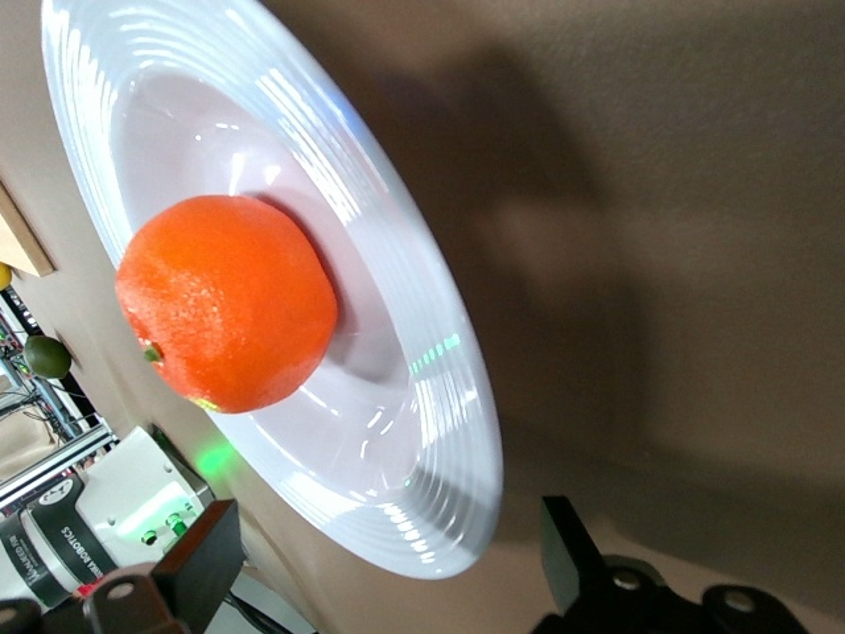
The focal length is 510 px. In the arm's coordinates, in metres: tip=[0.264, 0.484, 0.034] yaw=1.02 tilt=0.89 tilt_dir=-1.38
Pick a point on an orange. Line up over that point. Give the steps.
Orange: pixel (227, 300)
Spot straight below the gripper: (409, 488)
Offset right in the picture ≈ -0.052 m
Offset up in the picture ≈ 0.062 m
Picture right, in the arm's axes = (cos(yaw), sin(yaw)) = (cos(1.02), sin(1.02)) = (0.523, 0.852)
Picture up, in the arm's axes = (-sin(yaw), cos(yaw)) = (-0.852, 0.523)
Move = offset right * picture right + offset up * picture up = -0.052 * (0.523, 0.852) + 0.062 * (-0.852, 0.523) = (-0.080, -0.012) m
New position = tip + move = (0.264, 0.484) + (-0.080, -0.012) = (0.184, 0.472) m
Length of the move = sqrt((-0.080)^2 + (-0.012)^2) = 0.081 m
Already lined up (within 0.02 m)? 0.081 >= 0.02, so no
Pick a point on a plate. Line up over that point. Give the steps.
Plate: pixel (182, 99)
Spot straight below the gripper: (409, 488)
Offset right in the picture ≈ -0.093 m
Offset up in the picture ≈ 0.105 m
Picture right, in the arm's axes = (cos(yaw), sin(yaw)) = (cos(1.02), sin(1.02)) = (0.523, 0.852)
Picture up, in the arm's axes = (-sin(yaw), cos(yaw)) = (-0.852, 0.523)
Move = offset right * picture right + offset up * picture up = -0.093 * (0.523, 0.852) + 0.105 * (-0.852, 0.523) = (-0.138, -0.024) m
New position = tip + move = (0.264, 0.484) + (-0.138, -0.024) = (0.126, 0.460) m
Length of the move = sqrt((-0.138)^2 + (-0.024)^2) = 0.140 m
Already lined up (within 0.02 m)? 0.140 >= 0.02, so no
